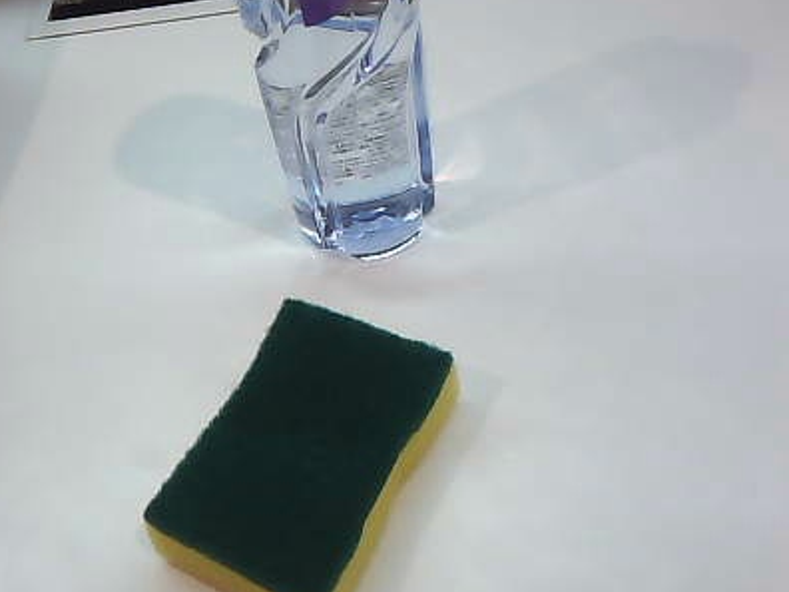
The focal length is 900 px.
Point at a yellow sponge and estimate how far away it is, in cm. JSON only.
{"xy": [305, 451], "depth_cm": 30.7}
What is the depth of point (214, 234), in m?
0.414
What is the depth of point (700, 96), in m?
0.402
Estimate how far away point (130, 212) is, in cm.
43.3
